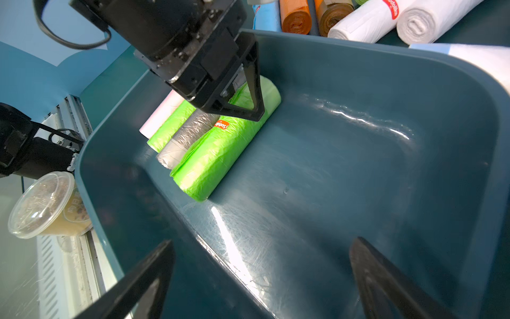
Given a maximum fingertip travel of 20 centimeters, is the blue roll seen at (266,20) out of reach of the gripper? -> yes
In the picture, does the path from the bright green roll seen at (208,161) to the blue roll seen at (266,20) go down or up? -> up
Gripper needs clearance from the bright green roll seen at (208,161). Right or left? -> right
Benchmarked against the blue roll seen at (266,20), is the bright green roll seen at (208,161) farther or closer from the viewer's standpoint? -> closer
